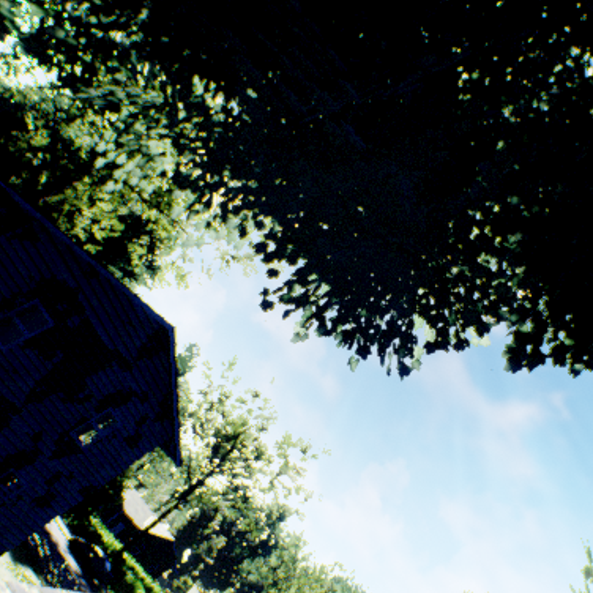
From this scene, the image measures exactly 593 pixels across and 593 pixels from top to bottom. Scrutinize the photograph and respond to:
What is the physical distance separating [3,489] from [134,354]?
6211 mm

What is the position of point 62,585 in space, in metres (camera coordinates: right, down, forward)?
(-12.65, 16.07, 28.46)

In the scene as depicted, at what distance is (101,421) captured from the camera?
920 inches

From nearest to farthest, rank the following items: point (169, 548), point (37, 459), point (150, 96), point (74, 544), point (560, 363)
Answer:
point (560, 363), point (150, 96), point (37, 459), point (74, 544), point (169, 548)

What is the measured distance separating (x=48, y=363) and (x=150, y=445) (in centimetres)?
579

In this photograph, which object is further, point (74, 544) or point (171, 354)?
point (74, 544)

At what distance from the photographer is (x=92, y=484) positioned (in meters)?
20.4

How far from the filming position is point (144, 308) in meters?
18.6

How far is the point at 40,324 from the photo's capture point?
2121cm

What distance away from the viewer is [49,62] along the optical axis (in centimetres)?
3964

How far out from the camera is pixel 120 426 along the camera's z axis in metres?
20.3

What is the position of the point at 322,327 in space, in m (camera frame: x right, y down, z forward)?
(0.43, 0.50, 7.58)

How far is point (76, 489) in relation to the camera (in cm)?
2001

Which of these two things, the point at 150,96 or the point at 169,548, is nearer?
the point at 150,96

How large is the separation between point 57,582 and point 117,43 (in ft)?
94.6

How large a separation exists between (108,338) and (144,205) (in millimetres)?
25638

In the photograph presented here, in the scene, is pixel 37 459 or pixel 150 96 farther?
pixel 37 459

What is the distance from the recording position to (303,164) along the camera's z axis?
6786 millimetres

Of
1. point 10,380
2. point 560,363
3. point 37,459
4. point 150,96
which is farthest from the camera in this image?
point 37,459

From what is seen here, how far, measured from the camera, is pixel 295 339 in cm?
778

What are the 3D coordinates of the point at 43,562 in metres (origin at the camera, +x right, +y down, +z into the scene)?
(-14.21, 15.38, 29.92)

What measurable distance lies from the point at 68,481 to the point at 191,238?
36.4ft

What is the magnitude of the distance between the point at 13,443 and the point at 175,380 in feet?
18.0
